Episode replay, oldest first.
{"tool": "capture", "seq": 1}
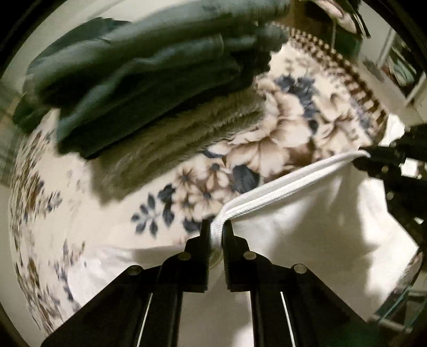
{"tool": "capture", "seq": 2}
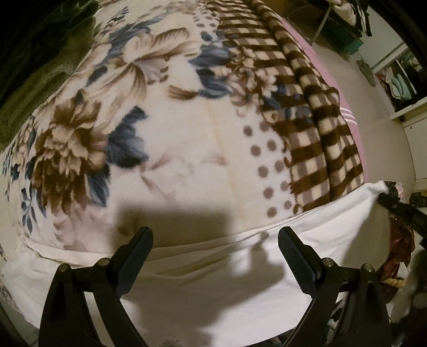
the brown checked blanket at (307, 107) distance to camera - 9.6in
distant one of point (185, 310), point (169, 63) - point (169, 63)
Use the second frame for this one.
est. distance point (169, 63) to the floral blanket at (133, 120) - 4.7in
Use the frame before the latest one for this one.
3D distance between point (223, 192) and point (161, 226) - 4.9in
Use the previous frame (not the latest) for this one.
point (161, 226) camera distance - 10.6in
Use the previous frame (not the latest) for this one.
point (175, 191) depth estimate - 11.1in
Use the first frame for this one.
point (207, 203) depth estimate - 10.6in
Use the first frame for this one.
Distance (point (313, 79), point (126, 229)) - 22.4in
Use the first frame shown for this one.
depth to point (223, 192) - 10.6in
